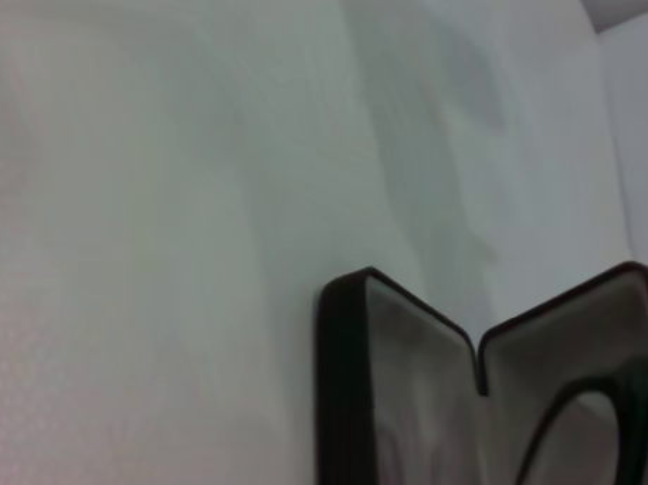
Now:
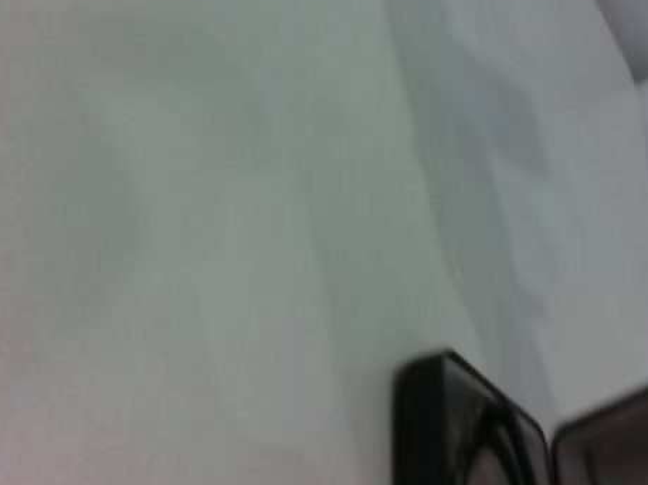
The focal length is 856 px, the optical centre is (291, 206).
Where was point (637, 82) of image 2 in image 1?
[598, 32]
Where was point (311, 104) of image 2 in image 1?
[228, 19]
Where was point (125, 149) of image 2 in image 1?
[7, 45]
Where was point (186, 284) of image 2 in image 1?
[79, 187]
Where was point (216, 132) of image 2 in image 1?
[116, 37]
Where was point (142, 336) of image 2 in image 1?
[26, 236]
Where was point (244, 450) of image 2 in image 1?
[146, 356]
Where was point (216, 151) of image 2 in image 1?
[116, 56]
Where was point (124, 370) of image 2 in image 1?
[4, 268]
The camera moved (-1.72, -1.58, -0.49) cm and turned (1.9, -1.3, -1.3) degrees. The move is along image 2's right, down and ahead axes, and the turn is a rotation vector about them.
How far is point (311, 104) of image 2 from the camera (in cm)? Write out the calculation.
Match in image 1: (228, 19)
Lens distortion: small
Corrected for the turn = (228, 19) rotated by (-1.9, 1.3, 1.3) degrees = (252, 48)
Disparity in x = 252 − 311 = -59 px
Pixels from centre = 252 − 291 = -39 px
Depth = (focal length × move right − pixels from centre × move ahead) ÷ disparity = (856 × (-1.72) − (-39) × (-0.49)) ÷ (-59) = (-1472.32 − 19.11) ÷ (-59) = -1491.43 ÷ (-59) = 25.3 cm
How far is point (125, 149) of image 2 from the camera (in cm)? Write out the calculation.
Match in image 1: (7, 45)
Lens distortion: small
Corrected for the turn = (7, 45) rotated by (-1.9, 1.3, 1.3) degrees = (33, 69)
Disparity in x = 33 − 125 = -92 px
Pixels from centre = 33 − 291 = -258 px
Depth = (focal length × move right − pixels from centre × move ahead) ÷ disparity = (856 × (-1.72) − (-258) × (-0.49)) ÷ (-92) = (-1472.32 − 126.42) ÷ (-92) = -1598.74 ÷ (-92) = 17.4 cm
